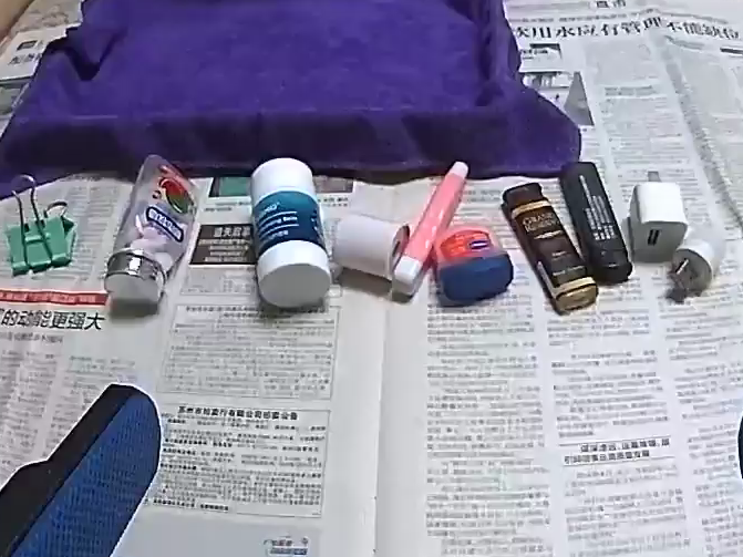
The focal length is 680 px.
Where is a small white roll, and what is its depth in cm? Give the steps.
Pixel: (365, 244)
Opposite edges: (333, 235), (400, 253)
Size in the image = √((400 − 333)² + (253 − 235)²) = 69 px
Actual size ≈ 3.5 cm
Distance = focal length × actual size ÷ size in the image = 680 × 3.5 ÷ 69 = 34.5 cm
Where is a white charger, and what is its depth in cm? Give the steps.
Pixel: (654, 224)
Opposite edges: (658, 175), (658, 260)
Size in the image = 260 − 175 = 85 px
Actual size ≈ 4.4 cm
Distance = focal length × actual size ÷ size in the image = 680 × 4.4 ÷ 85 = 35.2 cm
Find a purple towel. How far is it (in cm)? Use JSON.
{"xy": [347, 63], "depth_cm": 46.0}
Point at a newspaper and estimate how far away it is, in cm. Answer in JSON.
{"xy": [426, 554], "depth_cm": 24.2}
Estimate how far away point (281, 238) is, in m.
0.314
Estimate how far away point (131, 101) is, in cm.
44.3
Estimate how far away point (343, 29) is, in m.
0.490
